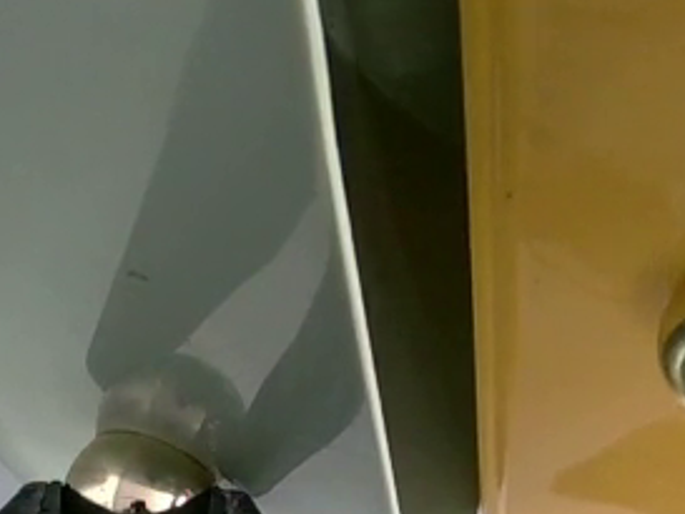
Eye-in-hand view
Which sits further from the lens, the yellow tray near (643, 89) or the spot at pixel (477, 214)? Use a full sentence.
Of the spot at pixel (477, 214) and the yellow tray near (643, 89), the one sitting further away is the spot at pixel (477, 214).
Guess how far the pale green tray near (66, 139) is from the lens. A rough figure will do. Use a full sentence.
The distance between the lens and the pale green tray near (66, 139) is 12 centimetres.
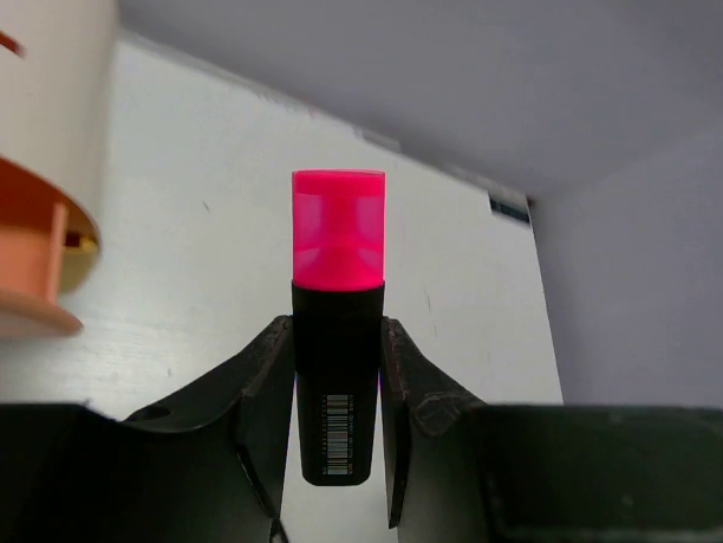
Which sits further from the lens, the pink highlighter near (338, 237) or the spot at pixel (193, 422)? Use a full sentence.
Of the spot at pixel (193, 422) and the pink highlighter near (338, 237), the one sitting further away is the pink highlighter near (338, 237).
Guess how far the orange tray near (21, 260) is from the lens. A rough figure will do. Use a full sentence.
The distance between the lens and the orange tray near (21, 260) is 22 centimetres.
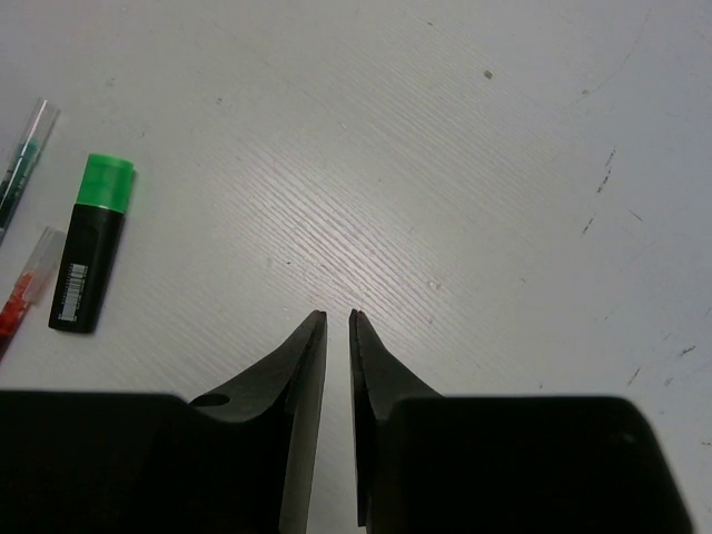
Which sits further from the lens, the green highlighter near (92, 244) or the spot at pixel (279, 98)? Use a full sentence.
Of the spot at pixel (279, 98) and the green highlighter near (92, 244), the one sitting further away is the spot at pixel (279, 98).
Guess how far the spot at pixel (231, 151) is from the lens. A rough figure will do. Use a full sentence.
The distance between the lens and the spot at pixel (231, 151) is 28 centimetres.
